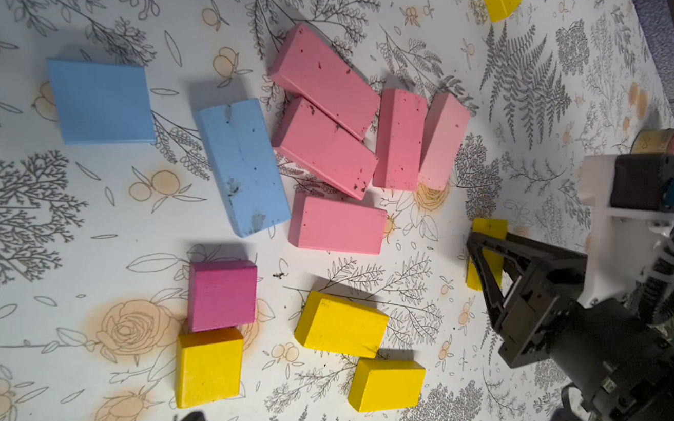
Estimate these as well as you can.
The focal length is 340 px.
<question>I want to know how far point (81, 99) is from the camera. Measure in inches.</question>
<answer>Approximately 5.7 inches.</answer>
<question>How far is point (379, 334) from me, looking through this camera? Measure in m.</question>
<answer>Roughly 0.236 metres from the viewpoint.</answer>
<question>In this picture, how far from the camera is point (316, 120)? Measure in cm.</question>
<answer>19.4 centimetres or so.</answer>
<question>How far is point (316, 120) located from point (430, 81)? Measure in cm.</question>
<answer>Best guess: 10.7 centimetres.</answer>
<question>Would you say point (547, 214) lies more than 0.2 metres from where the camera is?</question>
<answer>Yep.</answer>
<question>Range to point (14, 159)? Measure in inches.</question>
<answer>About 5.9 inches from the camera.</answer>
